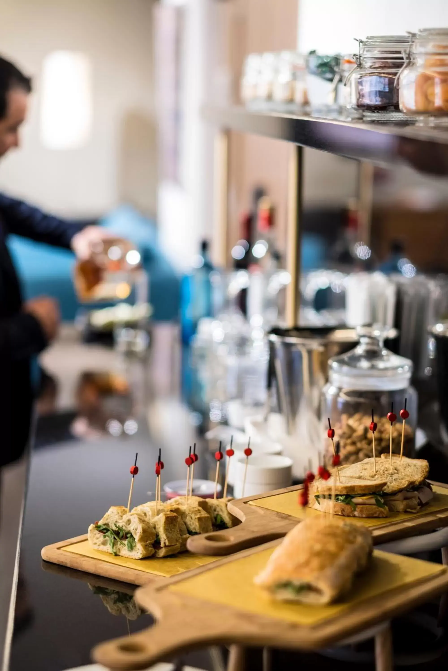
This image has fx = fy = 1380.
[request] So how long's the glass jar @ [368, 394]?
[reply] 0.21 m
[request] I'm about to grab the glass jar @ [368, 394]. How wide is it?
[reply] 0.15 m
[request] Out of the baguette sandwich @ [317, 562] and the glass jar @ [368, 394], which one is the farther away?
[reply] the glass jar
